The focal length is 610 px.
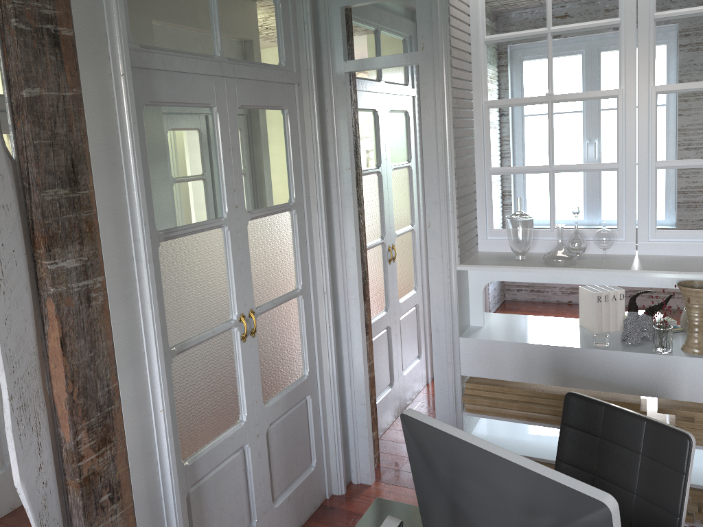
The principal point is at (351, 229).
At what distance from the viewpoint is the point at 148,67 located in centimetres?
200

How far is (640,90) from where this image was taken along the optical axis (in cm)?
266

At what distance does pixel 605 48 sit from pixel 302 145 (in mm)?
1437

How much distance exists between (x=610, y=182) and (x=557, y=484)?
2074mm

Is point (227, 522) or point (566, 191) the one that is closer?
point (227, 522)

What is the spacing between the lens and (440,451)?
1.23 m

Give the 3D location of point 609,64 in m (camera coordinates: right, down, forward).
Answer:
(1.16, -0.74, 2.73)

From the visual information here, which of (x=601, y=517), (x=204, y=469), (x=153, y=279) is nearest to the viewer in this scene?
(x=601, y=517)

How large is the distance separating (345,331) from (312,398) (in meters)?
0.37

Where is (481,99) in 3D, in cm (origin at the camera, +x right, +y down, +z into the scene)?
(64, -64, 297)

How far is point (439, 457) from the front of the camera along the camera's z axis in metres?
1.24

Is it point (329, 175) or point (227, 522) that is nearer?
point (227, 522)

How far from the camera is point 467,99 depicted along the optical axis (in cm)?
293

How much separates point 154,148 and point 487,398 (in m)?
1.85

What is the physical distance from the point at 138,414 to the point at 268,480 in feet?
3.11

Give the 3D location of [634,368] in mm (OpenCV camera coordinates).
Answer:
(1183, 584, 2545)

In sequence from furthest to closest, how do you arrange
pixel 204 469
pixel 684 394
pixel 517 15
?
pixel 517 15 → pixel 684 394 → pixel 204 469

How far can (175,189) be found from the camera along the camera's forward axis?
2.15 metres

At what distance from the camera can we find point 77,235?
1.72 m

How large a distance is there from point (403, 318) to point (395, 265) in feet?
1.32

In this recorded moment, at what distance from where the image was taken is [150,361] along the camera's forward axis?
1956mm

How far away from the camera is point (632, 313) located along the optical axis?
2.68 m

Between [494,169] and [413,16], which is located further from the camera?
[494,169]
